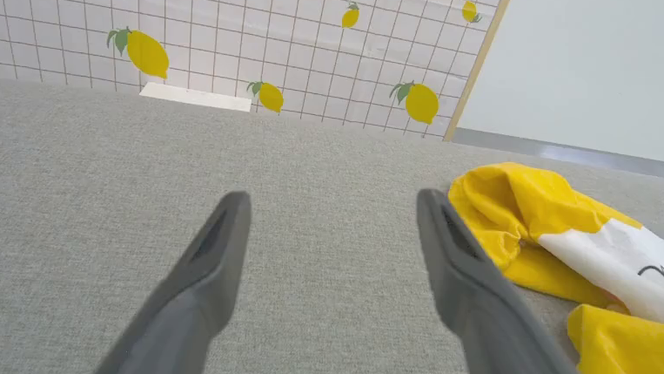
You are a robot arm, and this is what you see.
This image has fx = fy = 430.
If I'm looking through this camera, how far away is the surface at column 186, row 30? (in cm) 80.0
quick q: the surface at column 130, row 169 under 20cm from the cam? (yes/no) no
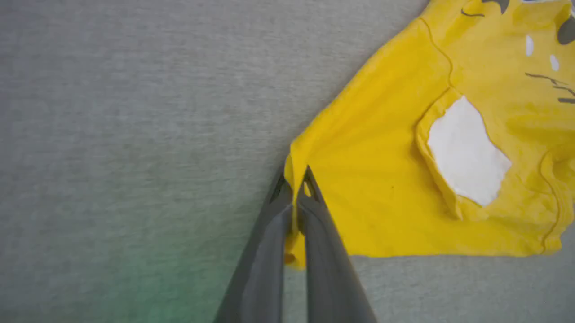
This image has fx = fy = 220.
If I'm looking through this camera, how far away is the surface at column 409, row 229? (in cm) 11.7
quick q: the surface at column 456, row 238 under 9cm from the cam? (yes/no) no
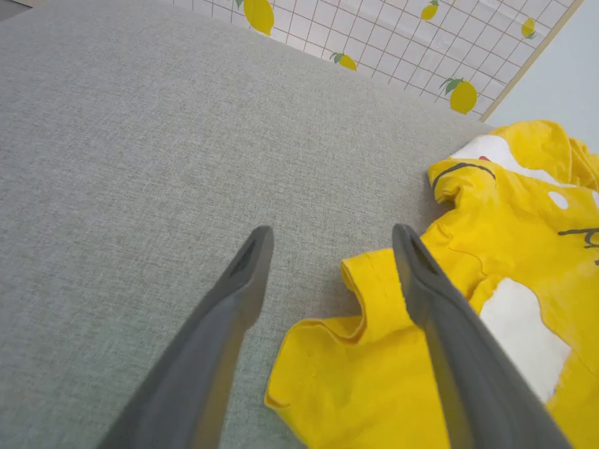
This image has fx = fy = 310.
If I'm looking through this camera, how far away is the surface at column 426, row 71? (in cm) 75.8
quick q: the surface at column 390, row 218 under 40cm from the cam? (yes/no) yes
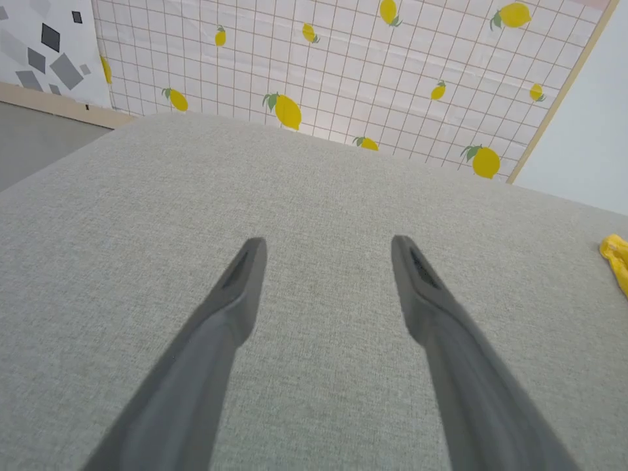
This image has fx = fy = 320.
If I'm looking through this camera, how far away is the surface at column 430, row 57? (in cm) 75.3
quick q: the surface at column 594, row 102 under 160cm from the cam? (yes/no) yes
